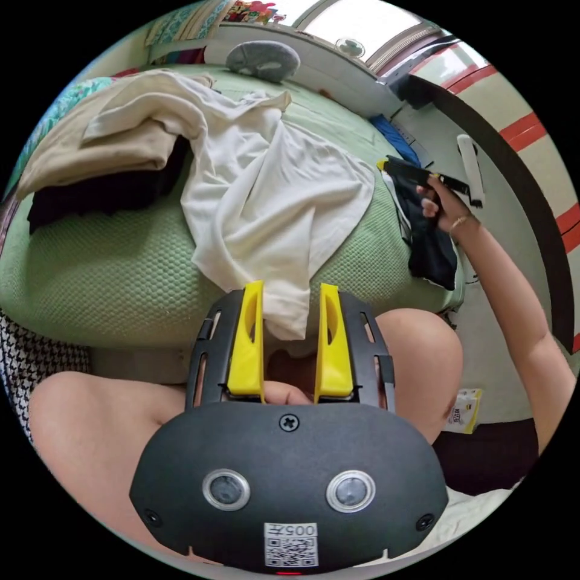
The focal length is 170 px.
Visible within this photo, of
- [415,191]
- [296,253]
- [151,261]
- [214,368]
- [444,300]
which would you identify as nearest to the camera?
[214,368]

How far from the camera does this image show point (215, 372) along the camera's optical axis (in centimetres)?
6.6

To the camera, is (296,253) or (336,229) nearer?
(296,253)

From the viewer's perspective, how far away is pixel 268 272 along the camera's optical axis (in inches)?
9.29

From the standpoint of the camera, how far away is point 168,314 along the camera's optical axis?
0.610 feet

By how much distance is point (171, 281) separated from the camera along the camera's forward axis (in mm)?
185

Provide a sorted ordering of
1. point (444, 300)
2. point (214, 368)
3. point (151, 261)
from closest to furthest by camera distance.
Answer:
point (214, 368)
point (151, 261)
point (444, 300)

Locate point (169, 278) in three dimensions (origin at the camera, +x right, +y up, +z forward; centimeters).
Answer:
(-15.7, 2.0, 18.3)

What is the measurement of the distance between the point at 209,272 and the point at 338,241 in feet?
0.744

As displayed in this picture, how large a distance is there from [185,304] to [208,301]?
3.1 centimetres

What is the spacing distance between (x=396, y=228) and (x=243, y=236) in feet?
1.448

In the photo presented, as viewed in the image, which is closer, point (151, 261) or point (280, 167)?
point (151, 261)

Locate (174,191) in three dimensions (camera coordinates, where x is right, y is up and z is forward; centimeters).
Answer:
(-18.3, 16.0, 19.7)

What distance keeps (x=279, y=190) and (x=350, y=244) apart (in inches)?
6.71

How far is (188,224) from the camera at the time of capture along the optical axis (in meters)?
0.200

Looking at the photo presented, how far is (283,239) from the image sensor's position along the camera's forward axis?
0.823 feet

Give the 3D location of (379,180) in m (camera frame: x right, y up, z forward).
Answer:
(0.311, 0.403, 0.477)

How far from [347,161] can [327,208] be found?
0.958ft

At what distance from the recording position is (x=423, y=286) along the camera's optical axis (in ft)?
1.436

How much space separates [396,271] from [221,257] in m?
0.396

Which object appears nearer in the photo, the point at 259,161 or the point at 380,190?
the point at 259,161

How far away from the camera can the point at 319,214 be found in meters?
0.296

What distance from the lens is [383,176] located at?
0.487 meters
